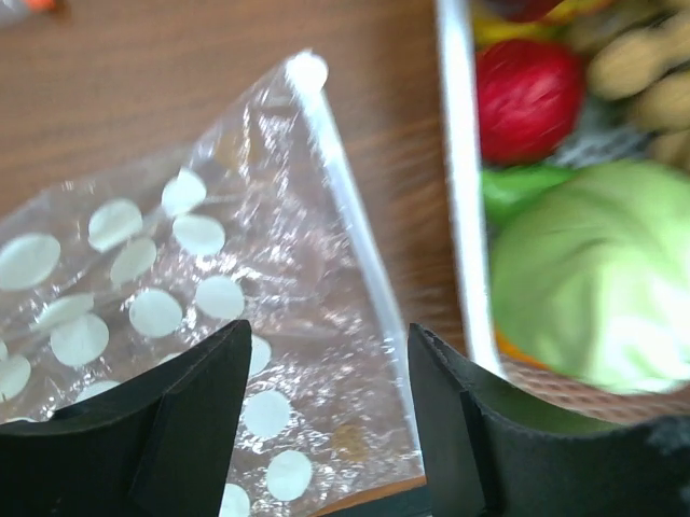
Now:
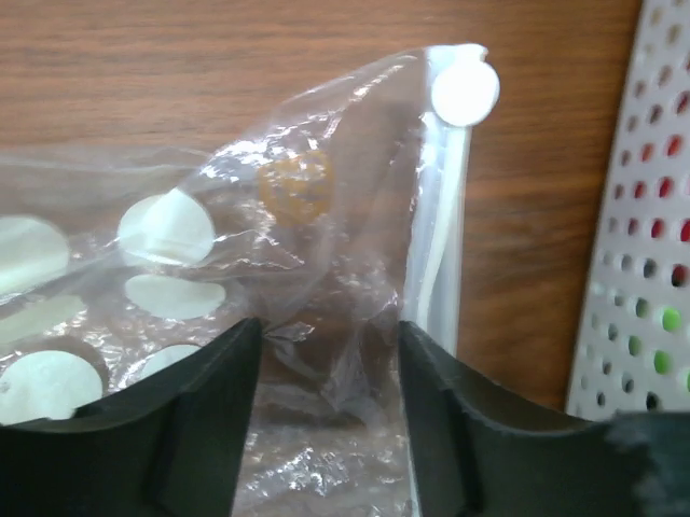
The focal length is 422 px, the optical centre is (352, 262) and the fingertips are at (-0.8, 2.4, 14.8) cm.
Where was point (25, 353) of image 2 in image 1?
[132, 285]
